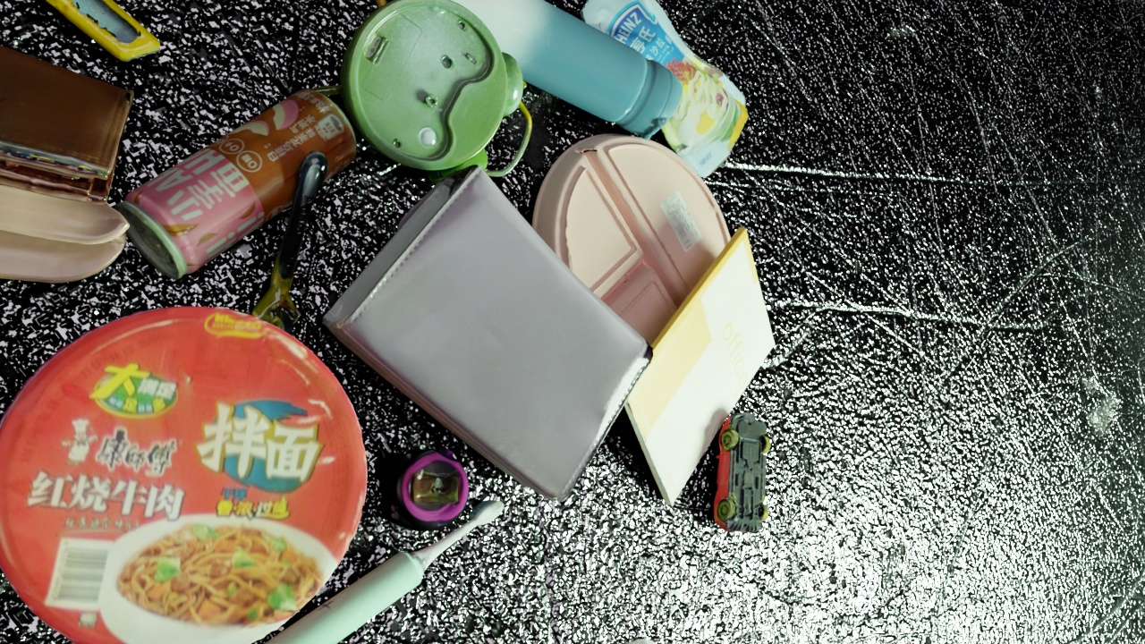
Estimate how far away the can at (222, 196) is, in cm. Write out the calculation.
Edge pixels: (136, 247), (348, 118)
True span ≈ 15.8 cm
Span in pixels = √((348 - 136)² + (247 - 118)²) = 248 px
Focal length ≈ 820 px
Distance from the camera = focal length · true span / span in pixels = 820 · 15.8 / 248 = 52.2 cm
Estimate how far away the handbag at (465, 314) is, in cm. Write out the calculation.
Edge pixels: (384, 246), (609, 429)
True span ≈ 20.5 cm
Span in pixels = √((609 - 384)² + (429 - 246)²) = 290 px
Distance from the camera = focal length · true span / span in pixels = 820 · 20.5 / 290 = 58.0 cm
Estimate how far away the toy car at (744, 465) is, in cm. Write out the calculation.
Edge pixels: (743, 412), (739, 531)
True span ≈ 10.7 cm
Span in pixels = √((743 - 739)² + (531 - 412)²) = 119 px
Distance from the camera = focal length · true span / span in pixels = 820 · 10.7 / 119 = 73.7 cm
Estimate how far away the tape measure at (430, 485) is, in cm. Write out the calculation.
Edge pixels: (381, 489), (469, 489)
True span ≈ 6.1 cm
Span in pixels = 469 - 381 = 88 px
Distance from the camera = focal length · true span / span in pixels = 820 · 6.1 / 88 = 56.8 cm
